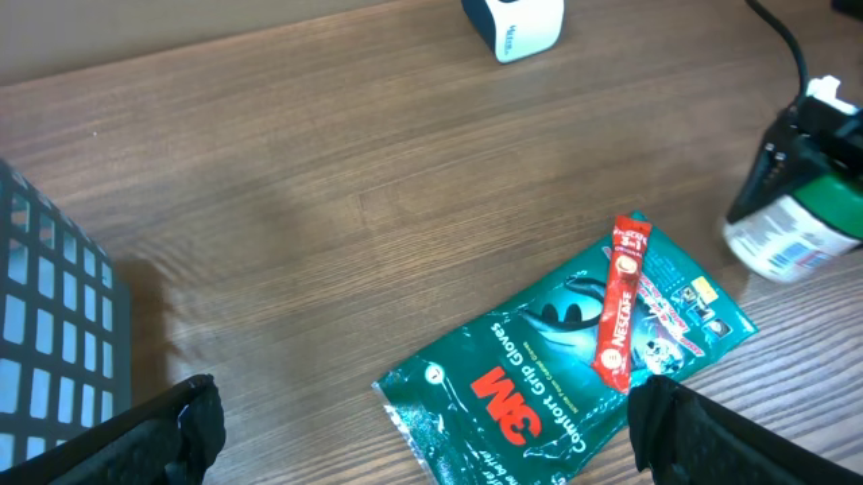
what's the forward distance to the red packet @ (630,235) from the fingertips along the approach axis
In inches, please. Leave out the unit.
=> 11.0
how far till the fingertips are even with the green foil pouch @ (504,410)
In inches, please. Leave out the unit.
=> 6.6
The gripper tips — how far from the green lid @ (828,196), in inches? Leave out the unit.
=> 13.5
How far is the red packet @ (630,235) laterally from where the fingertips are, in inches? Leave out the unit. Use signs: + is right.
=> +6.9
In this wrist-cam shot, is the green foil pouch @ (504,410) on the left or the right side of the fingers?
=> right
